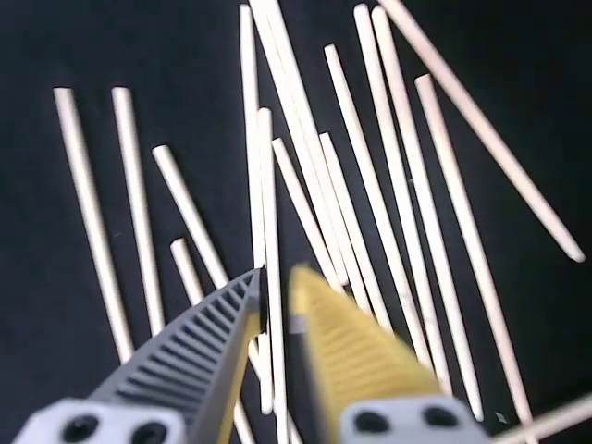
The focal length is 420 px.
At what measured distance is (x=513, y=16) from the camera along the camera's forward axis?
0.159m

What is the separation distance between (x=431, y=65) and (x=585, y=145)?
0.227 ft

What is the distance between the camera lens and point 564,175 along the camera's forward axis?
0.560ft

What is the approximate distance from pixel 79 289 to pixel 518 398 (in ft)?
0.719

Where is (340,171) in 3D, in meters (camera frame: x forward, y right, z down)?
(0.180, 0.024, -0.019)

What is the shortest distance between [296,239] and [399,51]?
8.9 centimetres

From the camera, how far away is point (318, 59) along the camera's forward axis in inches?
6.70

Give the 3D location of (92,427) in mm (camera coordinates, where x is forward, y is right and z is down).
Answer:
(71, -33, 36)

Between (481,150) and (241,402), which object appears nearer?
(481,150)

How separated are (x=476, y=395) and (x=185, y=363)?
6.54 inches

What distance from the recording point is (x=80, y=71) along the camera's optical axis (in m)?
0.181

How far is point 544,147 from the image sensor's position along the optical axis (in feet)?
0.554

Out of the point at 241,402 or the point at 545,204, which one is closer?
the point at 545,204

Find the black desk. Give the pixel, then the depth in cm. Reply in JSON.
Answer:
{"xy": [147, 45], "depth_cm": 17.6}

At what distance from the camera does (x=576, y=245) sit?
177 mm

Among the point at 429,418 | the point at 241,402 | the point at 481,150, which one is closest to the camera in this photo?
the point at 429,418

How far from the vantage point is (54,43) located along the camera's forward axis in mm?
179

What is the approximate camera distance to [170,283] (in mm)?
204
